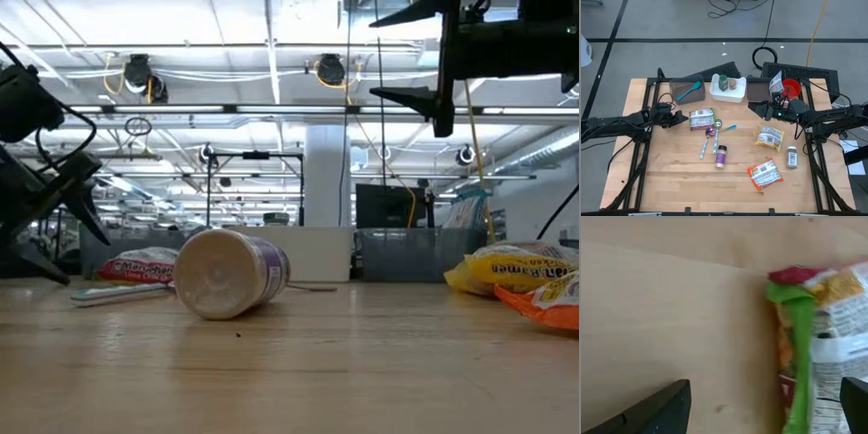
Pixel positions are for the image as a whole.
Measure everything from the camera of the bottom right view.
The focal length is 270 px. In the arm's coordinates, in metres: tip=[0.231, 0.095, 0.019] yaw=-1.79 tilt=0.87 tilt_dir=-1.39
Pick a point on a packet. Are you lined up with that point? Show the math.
Packet: at (835, 354)
Where the gripper would land if it went straight down: (725, 379)
Error right in the picture ≈ 0.033 m
Error up in the picture ≈ 0.012 m
Picture right, in the arm's axes = (cos(yaw), sin(yaw)) = (cos(-1.79), sin(-1.79)) = (-0.217, -0.976)
Picture up, in the arm's axes = (-sin(yaw), cos(yaw)) = (0.976, -0.217)
Move = error right × picture right + error up × picture up = 0.033 × (-0.217, -0.976) + 0.012 × (0.976, -0.217) = (0.005, -0.035) m
Goal = tip + move = (0.231, 0.095) + (0.005, -0.035) = (0.236, 0.060) m
Distance to move = √(0.005² + (-0.035)²) = 0.035 m
Lined up (within 0.02 m)? 0.035 ≥ 0.02, so no
